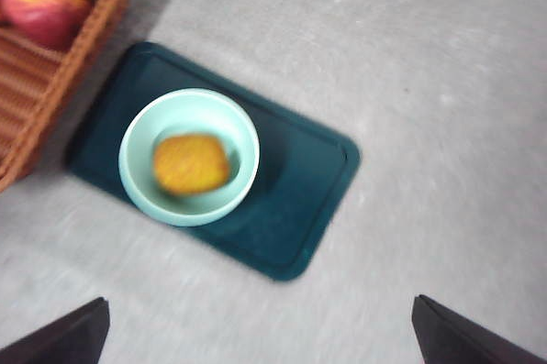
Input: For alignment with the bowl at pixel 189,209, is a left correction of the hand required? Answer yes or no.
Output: yes
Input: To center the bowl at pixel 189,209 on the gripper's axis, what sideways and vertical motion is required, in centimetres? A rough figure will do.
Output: 6 centimetres to the left / 6 centimetres down
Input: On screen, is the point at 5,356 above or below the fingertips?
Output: below
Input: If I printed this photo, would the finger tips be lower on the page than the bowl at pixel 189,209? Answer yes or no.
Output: yes
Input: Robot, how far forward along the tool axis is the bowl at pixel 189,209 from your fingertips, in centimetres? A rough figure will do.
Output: approx. 24 centimetres
